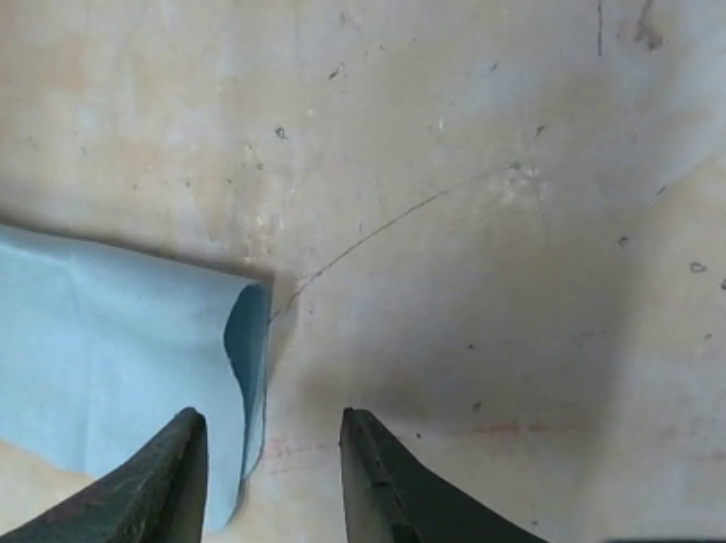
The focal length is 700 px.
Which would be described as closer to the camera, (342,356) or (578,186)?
(578,186)

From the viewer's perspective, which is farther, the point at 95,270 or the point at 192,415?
the point at 95,270

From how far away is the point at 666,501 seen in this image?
134mm

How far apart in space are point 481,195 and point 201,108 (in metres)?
0.068

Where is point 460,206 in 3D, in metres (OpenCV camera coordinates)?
(0.019, -0.013, 0.142)

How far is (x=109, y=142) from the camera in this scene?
17.3 cm

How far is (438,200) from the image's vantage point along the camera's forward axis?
5.66 inches

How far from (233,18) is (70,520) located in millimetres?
114

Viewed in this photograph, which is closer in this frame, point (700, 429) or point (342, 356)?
point (700, 429)

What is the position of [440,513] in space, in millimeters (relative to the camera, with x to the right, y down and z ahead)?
(10, 31, 88)

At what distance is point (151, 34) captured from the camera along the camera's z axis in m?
0.165

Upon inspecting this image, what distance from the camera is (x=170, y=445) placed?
0.368 feet

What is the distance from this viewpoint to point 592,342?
13.6 cm

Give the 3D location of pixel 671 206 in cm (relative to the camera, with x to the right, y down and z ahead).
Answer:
(5.3, -1.1, 12.8)

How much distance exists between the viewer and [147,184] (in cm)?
17.0

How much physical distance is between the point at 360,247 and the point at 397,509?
0.072 metres

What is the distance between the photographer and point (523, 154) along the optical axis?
5.38 inches

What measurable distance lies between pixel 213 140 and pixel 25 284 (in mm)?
72

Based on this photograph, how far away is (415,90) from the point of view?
14.3 cm

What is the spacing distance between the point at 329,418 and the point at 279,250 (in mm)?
40
